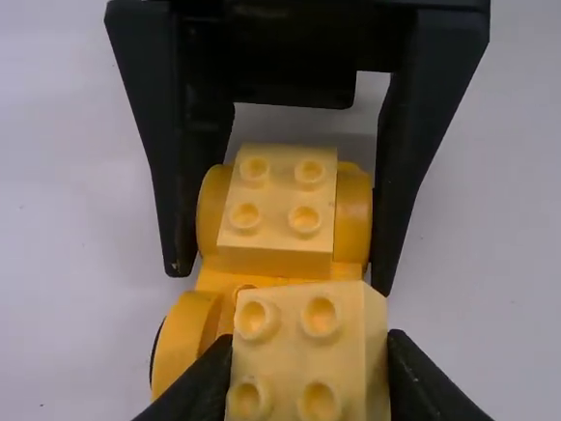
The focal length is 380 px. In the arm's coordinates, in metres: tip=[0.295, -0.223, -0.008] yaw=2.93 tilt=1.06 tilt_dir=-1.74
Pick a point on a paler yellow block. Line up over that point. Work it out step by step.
Paler yellow block: at (309, 376)
Spot straight below the gripper: (312, 352)
Gap right in the picture ≈ 0.001 m
Gap up in the picture ≈ -0.009 m
Picture right, in the arm's axes = (cos(yaw), sin(yaw)) = (cos(2.93), sin(2.93)) = (-0.978, 0.210)
Picture up, in the arm's axes = (-sin(yaw), cos(yaw)) = (-0.210, -0.978)
Move = gap right * picture right + gap up * picture up = 0.001 * (-0.978, 0.210) + (-0.009) * (-0.210, -0.978) = (0.001, 0.009) m
Goal = tip + move = (0.295, -0.223) + (0.001, 0.009) = (0.296, -0.214) m
Distance to move = sqrt(0.001^2 + 0.009^2) = 0.009 m
Already lined up (within 0.02 m)? 0.009 < 0.02, so yes
